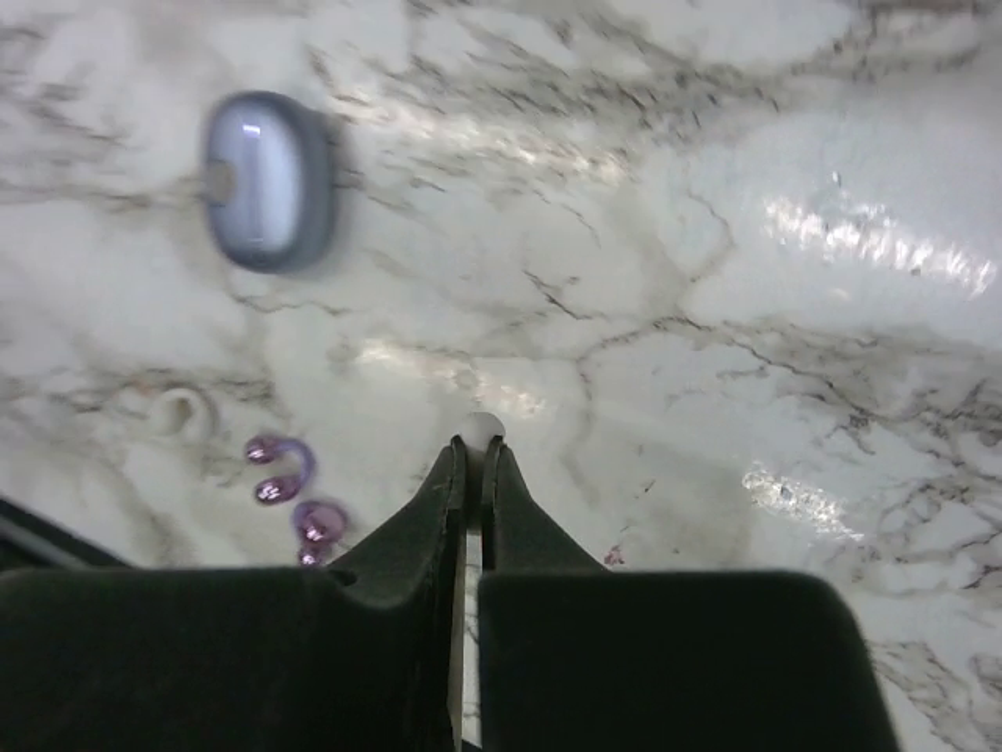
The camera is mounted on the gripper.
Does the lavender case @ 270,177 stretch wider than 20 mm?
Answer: yes
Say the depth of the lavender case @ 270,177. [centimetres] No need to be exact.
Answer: 21 cm
